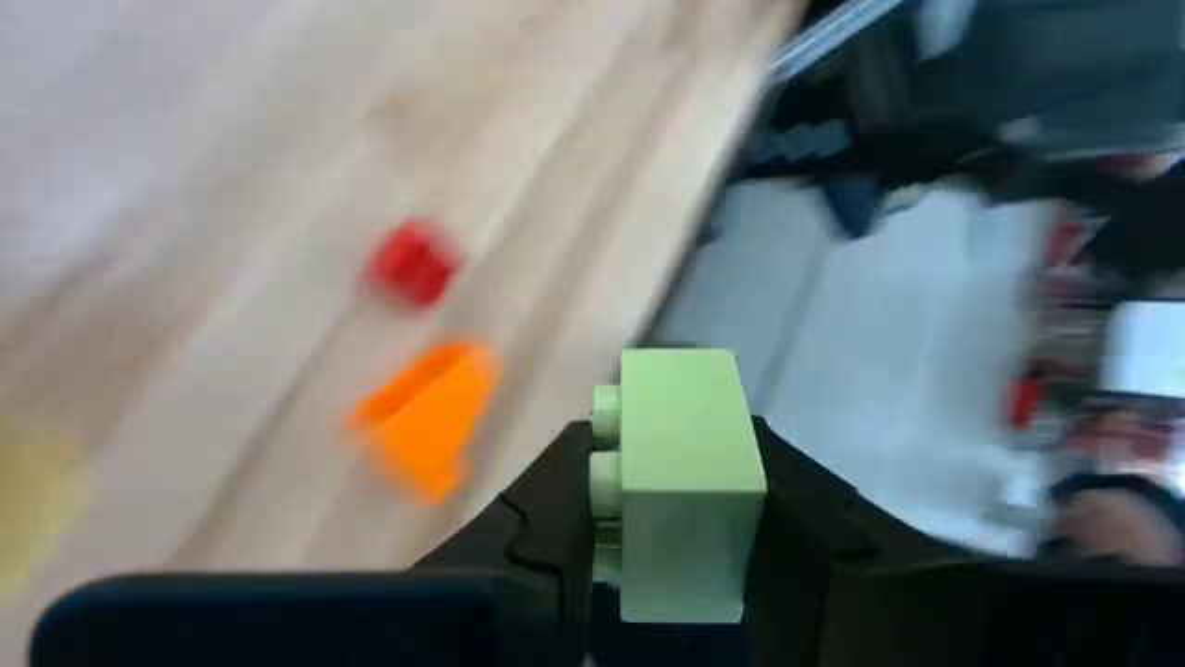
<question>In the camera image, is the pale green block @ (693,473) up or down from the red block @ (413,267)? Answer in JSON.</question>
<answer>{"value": "down"}</answer>
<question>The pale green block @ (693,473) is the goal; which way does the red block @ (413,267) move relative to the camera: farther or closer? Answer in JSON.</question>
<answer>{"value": "closer"}</answer>
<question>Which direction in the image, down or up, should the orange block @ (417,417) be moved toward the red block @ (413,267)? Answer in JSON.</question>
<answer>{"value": "up"}</answer>
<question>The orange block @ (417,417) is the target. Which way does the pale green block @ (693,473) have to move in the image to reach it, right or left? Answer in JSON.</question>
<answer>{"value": "left"}</answer>
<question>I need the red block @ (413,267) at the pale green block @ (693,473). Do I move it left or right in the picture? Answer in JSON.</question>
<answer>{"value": "right"}</answer>
